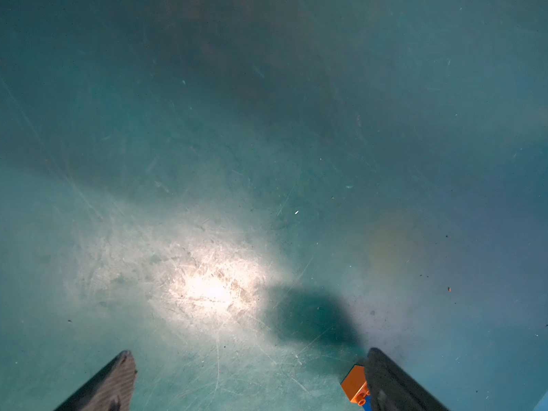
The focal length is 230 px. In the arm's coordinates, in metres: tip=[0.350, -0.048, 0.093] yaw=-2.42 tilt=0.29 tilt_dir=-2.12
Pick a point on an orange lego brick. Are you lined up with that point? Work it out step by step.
Orange lego brick: at (355, 386)
Spot straight below the gripper: (220, 248)
Error right in the picture ≈ 0.144 m
Error up in the picture ≈ -0.186 m
Picture right, in the arm's axes = (cos(yaw), sin(yaw)) = (cos(-2.42), sin(-2.42)) = (-0.751, -0.661)
Picture up, in the arm's axes = (-sin(yaw), cos(yaw)) = (0.661, -0.751)
Move = error right * picture right + error up * picture up = 0.144 * (-0.751, -0.661) + (-0.186) * (0.661, -0.751) = (-0.231, 0.045) m
Target = tip + move = (0.350, -0.048) + (-0.231, 0.045) = (0.119, -0.003) m
Distance to move = sqrt((-0.231)^2 + 0.045^2) = 0.235 m
Lined up (within 0.02 m)? 0.235 >= 0.02, so no
